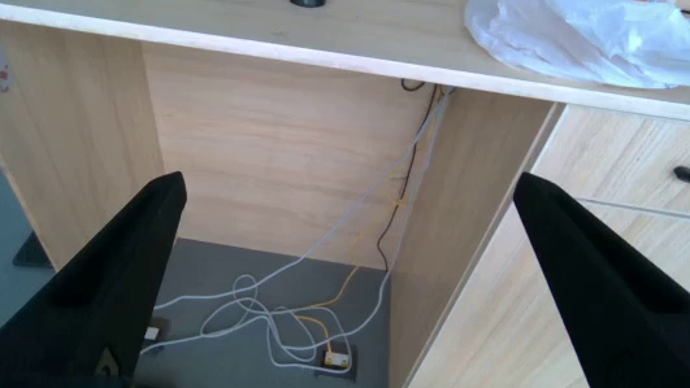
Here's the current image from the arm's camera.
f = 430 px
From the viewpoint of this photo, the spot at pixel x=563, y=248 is 110 millimeters away.
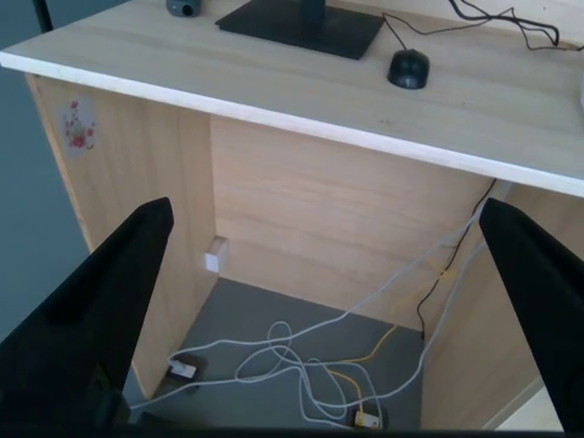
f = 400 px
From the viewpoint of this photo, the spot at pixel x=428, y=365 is 1145 millimeters away.
